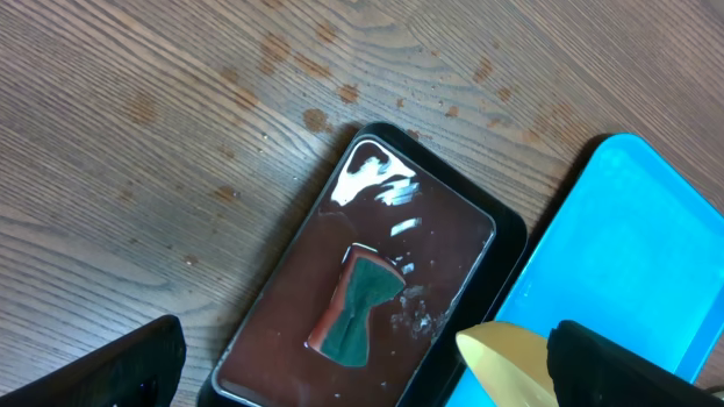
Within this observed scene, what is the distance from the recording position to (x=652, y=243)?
431 mm

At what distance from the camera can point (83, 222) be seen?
11.05 inches

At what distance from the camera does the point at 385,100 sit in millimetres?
333

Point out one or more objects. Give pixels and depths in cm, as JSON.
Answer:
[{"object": "wood-grain tabletop", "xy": [147, 121], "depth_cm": 28.5}, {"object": "green-and-rust sponge", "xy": [357, 306], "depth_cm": 32.1}, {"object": "dark brown tray", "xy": [285, 307], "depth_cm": 32.3}]

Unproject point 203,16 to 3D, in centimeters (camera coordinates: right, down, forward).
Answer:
(-12.1, -14.3, 28.8)

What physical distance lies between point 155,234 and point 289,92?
0.155 metres

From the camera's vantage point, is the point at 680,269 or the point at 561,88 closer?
the point at 561,88

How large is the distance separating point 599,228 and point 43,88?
51.5 centimetres

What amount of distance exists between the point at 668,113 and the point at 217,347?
0.532 metres

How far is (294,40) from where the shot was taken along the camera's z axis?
0.308 meters

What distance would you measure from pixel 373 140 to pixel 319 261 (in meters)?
0.115

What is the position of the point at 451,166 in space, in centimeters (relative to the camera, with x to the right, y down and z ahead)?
(8.0, -3.3, 33.9)

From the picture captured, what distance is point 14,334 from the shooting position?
27.6cm

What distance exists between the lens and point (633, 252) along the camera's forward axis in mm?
425

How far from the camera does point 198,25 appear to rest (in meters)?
0.288

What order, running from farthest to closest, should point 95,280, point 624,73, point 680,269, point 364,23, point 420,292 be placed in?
point 680,269, point 624,73, point 420,292, point 364,23, point 95,280

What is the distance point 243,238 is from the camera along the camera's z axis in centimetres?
31.3

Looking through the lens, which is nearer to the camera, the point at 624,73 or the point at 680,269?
the point at 624,73
